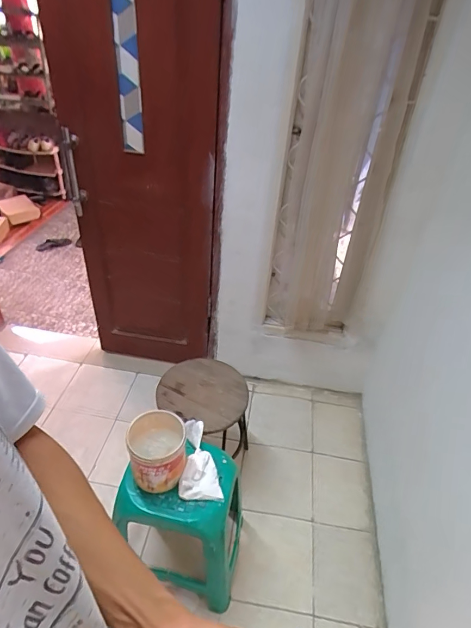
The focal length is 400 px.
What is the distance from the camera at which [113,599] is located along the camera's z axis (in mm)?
369

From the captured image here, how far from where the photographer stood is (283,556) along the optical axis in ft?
4.671

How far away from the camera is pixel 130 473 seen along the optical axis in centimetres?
110.8

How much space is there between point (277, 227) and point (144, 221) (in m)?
0.598

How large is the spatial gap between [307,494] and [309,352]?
0.602 metres

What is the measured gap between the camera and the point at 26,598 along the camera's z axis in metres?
0.308

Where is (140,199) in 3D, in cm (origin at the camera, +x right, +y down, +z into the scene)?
(-41.0, -49.0, 169.9)

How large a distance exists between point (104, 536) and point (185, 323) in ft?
5.099

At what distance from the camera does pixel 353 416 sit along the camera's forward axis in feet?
6.177

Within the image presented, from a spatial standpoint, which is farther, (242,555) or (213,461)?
(242,555)

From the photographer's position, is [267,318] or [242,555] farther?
[267,318]

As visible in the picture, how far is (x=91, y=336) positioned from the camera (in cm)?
235.1

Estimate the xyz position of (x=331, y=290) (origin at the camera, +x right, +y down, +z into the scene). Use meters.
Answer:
(0.404, -0.097, 1.664)

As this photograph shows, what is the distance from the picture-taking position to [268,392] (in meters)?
1.973

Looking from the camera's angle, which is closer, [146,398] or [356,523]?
[356,523]

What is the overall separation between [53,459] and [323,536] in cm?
132.3

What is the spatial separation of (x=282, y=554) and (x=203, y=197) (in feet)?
4.606

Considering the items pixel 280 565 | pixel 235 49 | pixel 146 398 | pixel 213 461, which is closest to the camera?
pixel 213 461

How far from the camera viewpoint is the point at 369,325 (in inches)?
67.04

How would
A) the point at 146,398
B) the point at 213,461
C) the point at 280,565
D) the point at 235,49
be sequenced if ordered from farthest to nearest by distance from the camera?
the point at 146,398
the point at 235,49
the point at 280,565
the point at 213,461

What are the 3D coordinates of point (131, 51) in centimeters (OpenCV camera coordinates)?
(-36.7, -92.5, 139.4)

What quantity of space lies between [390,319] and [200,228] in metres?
0.890

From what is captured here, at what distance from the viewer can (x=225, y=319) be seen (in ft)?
6.164
